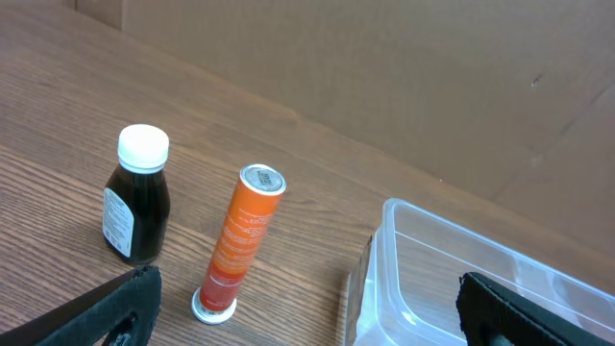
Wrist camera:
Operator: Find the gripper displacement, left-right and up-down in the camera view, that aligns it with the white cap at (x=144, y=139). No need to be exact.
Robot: I'd say 11 cm left and 0 cm up.
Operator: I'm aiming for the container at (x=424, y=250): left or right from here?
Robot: That's right.
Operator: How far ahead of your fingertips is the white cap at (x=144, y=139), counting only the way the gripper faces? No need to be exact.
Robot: Still 12 cm.
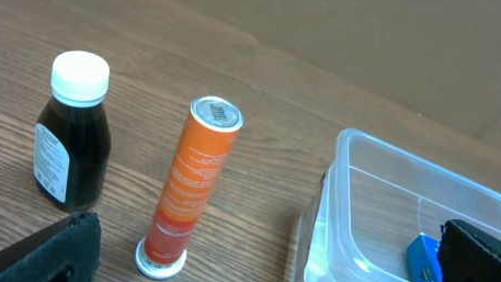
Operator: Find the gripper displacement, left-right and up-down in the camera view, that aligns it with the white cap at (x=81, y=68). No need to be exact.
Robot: I'd say 11 cm left and 0 cm up.
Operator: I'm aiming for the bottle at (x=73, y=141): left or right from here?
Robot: That's left.
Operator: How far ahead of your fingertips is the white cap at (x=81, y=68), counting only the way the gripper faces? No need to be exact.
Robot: Still 12 cm.
